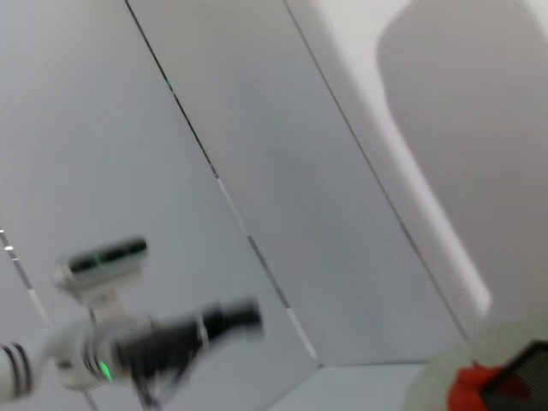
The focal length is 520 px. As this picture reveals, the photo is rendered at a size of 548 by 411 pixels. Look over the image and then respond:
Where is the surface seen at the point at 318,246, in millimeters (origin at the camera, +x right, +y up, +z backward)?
(68, -69, -906)

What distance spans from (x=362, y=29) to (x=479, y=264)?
331 millimetres

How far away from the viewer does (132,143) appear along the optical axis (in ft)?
3.283

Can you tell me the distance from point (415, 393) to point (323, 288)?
36.6 centimetres

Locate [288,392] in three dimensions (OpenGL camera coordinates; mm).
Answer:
(18, -357, -1001)

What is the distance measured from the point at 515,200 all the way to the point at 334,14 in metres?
0.333

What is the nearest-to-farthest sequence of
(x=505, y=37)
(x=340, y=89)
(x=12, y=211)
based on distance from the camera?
(x=505, y=37) → (x=340, y=89) → (x=12, y=211)

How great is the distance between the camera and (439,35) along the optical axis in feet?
1.918

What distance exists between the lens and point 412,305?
78.2 centimetres

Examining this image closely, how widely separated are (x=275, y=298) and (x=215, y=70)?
1.513 feet

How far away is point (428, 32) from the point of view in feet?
1.947

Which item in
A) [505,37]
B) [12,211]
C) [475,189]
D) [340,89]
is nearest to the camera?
[505,37]

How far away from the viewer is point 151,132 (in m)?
1.023

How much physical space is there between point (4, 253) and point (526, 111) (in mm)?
798

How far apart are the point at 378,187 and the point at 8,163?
0.629m

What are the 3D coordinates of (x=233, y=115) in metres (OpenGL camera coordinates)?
(-0.086, 0.169, -0.956)

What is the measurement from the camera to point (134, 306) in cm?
93.4

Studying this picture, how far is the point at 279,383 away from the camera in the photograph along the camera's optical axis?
1019mm

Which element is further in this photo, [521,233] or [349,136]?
[349,136]

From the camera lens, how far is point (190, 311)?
97.6cm

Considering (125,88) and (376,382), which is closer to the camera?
(376,382)

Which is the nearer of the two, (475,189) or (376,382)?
(475,189)

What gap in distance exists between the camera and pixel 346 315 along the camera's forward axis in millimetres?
923
